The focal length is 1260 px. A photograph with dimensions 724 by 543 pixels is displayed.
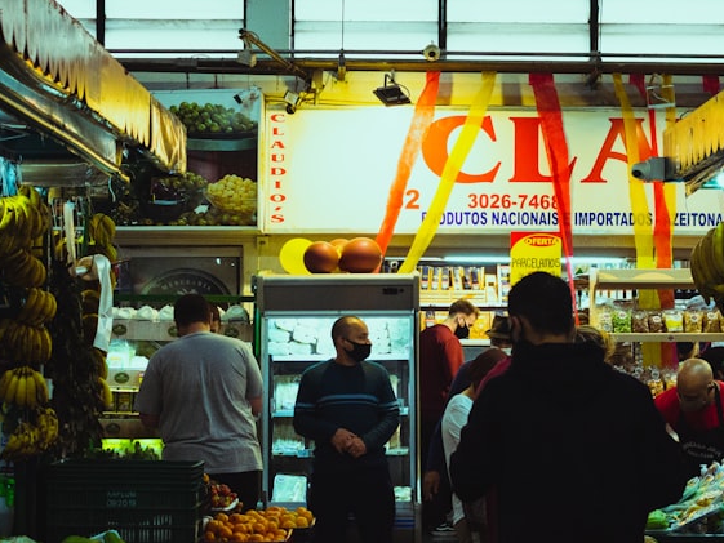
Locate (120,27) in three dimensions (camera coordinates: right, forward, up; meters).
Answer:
(-2.29, 12.18, 2.32)

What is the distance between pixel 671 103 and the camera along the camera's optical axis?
37.6ft

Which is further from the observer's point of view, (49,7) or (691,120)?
(691,120)

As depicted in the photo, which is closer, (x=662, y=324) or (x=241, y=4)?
(x=662, y=324)

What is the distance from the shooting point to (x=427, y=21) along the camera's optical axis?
40.1 feet

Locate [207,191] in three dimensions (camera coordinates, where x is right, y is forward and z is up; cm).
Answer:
(-137, 1123, 70)

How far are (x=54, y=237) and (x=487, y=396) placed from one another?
321 cm

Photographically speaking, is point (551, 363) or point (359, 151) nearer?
point (551, 363)

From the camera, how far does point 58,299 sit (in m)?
6.41

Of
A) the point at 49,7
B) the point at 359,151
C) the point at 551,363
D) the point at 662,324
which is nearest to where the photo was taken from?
the point at 551,363

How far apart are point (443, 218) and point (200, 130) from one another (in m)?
2.26

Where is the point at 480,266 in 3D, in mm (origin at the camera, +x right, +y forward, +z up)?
(1103, 11649, 48)

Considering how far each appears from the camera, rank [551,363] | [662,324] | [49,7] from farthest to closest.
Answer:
[662,324] > [49,7] > [551,363]

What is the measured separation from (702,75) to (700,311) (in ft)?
9.86

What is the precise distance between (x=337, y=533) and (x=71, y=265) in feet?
8.90

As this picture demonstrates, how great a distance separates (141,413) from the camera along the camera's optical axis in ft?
23.4

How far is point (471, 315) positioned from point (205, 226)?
247 cm

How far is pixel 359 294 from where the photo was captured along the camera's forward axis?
364 inches

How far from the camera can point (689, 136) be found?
6.50 m

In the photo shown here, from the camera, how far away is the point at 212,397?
704 cm

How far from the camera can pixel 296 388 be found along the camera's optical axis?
9589 millimetres

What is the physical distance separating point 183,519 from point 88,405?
128 centimetres

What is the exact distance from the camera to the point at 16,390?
578cm
